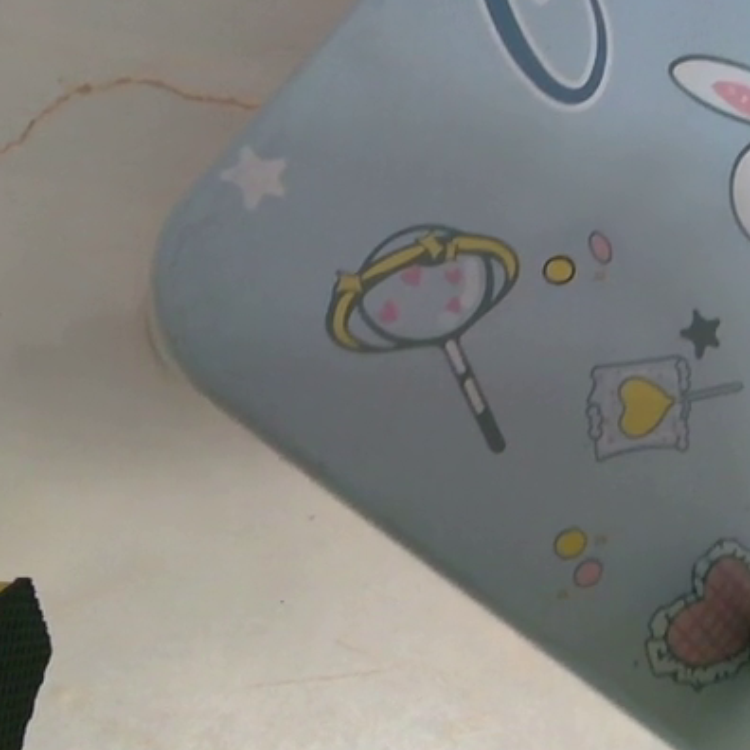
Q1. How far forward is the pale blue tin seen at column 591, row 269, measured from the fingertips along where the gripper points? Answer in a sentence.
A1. Only counting the approach direction, the pale blue tin seen at column 591, row 269 is forward of the fingertip plane by 1.2cm.

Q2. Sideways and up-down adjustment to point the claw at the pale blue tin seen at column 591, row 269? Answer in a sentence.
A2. Aiming the tool tip at the pale blue tin seen at column 591, row 269 without moving forward requires 2.2cm to the right and 4.2cm up.

